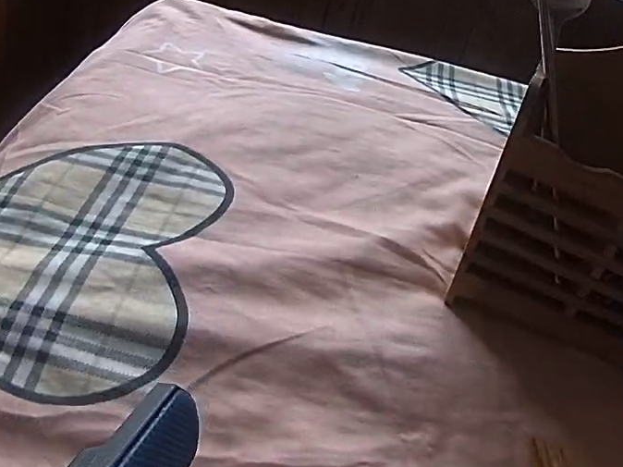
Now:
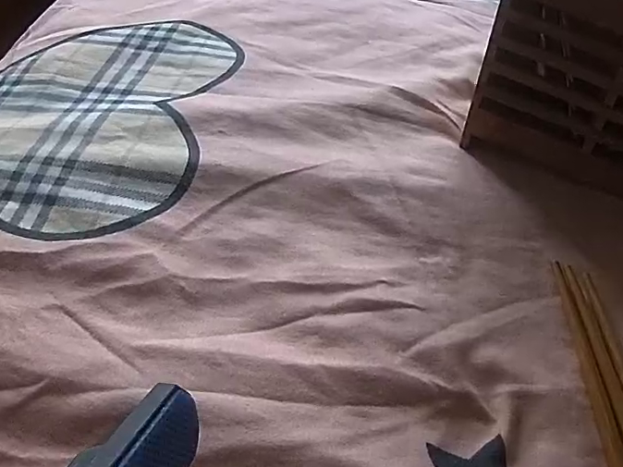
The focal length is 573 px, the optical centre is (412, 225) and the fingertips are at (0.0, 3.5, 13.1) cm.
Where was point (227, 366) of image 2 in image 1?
out of view
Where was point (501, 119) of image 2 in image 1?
[487, 283]
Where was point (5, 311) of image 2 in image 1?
out of view
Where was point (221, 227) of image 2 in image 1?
[209, 400]
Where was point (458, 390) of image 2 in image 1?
out of view
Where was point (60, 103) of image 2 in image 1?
[48, 236]
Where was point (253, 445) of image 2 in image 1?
out of view
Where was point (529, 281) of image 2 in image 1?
[504, 456]
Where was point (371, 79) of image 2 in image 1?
[359, 225]
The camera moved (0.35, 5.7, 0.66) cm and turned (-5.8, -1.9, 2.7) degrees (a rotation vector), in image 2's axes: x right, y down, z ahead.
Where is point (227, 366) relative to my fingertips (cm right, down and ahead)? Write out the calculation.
In image 1: out of view, so can't triangulate
Estimated depth: about 19.0 cm
Right of the camera: about -6.5 cm
Down from the camera: about 5.0 cm
From the fingertips = (right, down, depth) - fingertips = (-6.5, 5.0, 19.0) - (0.0, 3.5, 13.1) = (-6.5, 1.5, 5.9) cm
Between the fingers? no
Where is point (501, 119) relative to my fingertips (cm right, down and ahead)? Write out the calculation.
In image 1: (487, 283)
Lens distortion: small
With the camera's turn undone = (487, 283) rotated by (5.8, 1.9, -2.7) degrees = (507, 221)
Disparity in y = 221 - 119 = 102 px
Pixels from centre = 221 - 225 = -4 px
Depth = (focal length * move down - pixels from centre * move ahead) / disparity = (573 * 5.7 - (-4) * 0.66) / 102 = (3266.1 - (-2.64)) / 102 = 3268.74 / 102 = 32.0 cm
Right of the camera: about 5.1 cm
Down from the camera: about -6.1 cm
From the fingertips = (right, down, depth) - fingertips = (5.1, -6.1, 32.0) - (0.0, 3.5, 13.1) = (5.1, -9.6, 18.9) cm
Between the fingers? no
